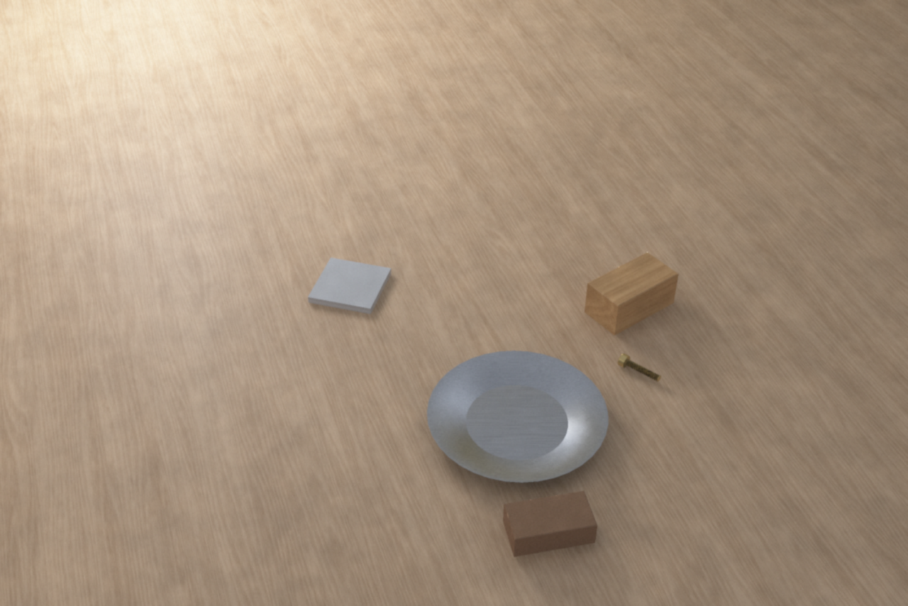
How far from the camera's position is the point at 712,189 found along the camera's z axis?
1.57 m

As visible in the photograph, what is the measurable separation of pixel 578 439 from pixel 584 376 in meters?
0.09

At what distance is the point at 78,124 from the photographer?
66.85 inches

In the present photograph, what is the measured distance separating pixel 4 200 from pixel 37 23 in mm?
533

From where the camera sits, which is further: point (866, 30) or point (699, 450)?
point (866, 30)

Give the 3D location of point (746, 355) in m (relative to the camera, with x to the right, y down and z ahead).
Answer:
(0.341, 0.061, 1.316)

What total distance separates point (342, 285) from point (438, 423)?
26.8 centimetres

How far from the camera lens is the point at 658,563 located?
43.00 inches

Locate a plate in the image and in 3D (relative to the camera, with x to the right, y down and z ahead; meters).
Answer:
[517,416], at (0.070, 0.124, 1.235)

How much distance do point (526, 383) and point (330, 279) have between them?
0.970ft

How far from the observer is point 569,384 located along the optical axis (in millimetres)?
1261

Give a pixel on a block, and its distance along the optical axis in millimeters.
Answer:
[630,293], 1326 millimeters

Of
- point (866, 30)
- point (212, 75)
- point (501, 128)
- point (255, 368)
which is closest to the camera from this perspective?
point (255, 368)

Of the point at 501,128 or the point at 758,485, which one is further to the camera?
the point at 501,128

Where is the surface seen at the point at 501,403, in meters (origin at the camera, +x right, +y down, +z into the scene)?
(0.052, 0.111, 1.250)

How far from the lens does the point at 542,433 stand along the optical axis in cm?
121.6

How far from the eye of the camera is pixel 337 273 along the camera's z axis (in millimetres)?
1415

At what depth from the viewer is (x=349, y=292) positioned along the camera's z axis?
4.553 feet

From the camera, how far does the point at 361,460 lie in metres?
1.19
